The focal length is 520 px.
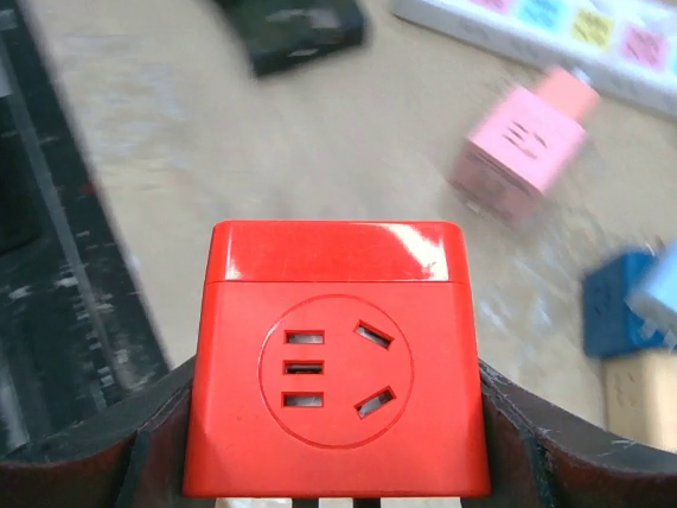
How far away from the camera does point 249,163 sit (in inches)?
15.45

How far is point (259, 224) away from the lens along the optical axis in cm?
12.0

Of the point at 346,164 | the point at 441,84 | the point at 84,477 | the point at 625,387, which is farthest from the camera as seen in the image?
the point at 441,84

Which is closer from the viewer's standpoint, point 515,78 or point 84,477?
point 84,477

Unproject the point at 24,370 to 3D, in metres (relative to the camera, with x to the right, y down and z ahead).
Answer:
(-0.208, 0.077, 0.339)

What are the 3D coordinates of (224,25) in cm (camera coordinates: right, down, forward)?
(-9.5, -19.1, 43.6)

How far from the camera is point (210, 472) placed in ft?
0.318

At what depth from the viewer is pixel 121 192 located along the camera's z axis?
1.254 ft

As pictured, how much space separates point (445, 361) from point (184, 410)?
0.174 ft

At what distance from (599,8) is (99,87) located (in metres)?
0.403

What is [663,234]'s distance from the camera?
37.6 cm

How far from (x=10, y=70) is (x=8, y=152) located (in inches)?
2.70

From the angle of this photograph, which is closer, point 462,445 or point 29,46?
point 462,445

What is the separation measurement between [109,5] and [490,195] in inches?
13.97

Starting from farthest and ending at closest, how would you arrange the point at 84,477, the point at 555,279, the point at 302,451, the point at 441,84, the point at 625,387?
1. the point at 441,84
2. the point at 555,279
3. the point at 625,387
4. the point at 302,451
5. the point at 84,477

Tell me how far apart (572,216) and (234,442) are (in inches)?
13.68

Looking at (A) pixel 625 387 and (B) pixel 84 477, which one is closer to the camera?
(B) pixel 84 477

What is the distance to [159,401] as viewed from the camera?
9.6 cm

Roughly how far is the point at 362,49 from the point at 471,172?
152 millimetres

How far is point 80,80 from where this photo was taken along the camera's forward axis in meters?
0.416

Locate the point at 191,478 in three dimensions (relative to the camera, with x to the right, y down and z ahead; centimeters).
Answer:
(-2.8, 4.3, 9.7)

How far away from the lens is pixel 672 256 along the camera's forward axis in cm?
27.9

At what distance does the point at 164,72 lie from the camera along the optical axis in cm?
41.9
